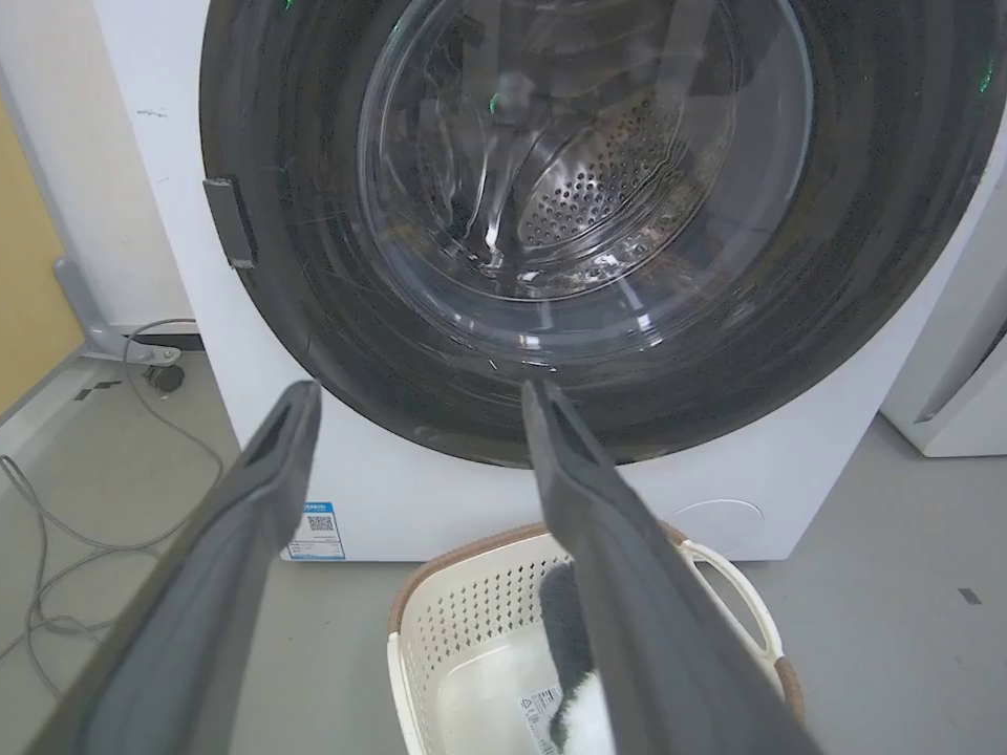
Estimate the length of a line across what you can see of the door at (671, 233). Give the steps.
Real span: about 48.7 cm
Edge pixels: (218, 233), (950, 233)
Span in the image = 950 - 218 = 732 px
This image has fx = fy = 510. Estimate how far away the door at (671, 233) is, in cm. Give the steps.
Depth = focal length * real span / span in the image = 510 * 48.7 / 732 = 33.9 cm
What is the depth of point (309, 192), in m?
0.358
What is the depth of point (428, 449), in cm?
50.7
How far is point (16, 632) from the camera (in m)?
0.613
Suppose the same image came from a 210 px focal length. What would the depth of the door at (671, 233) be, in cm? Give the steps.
Depth = focal length * real span / span in the image = 210 * 48.7 / 732 = 14.0 cm
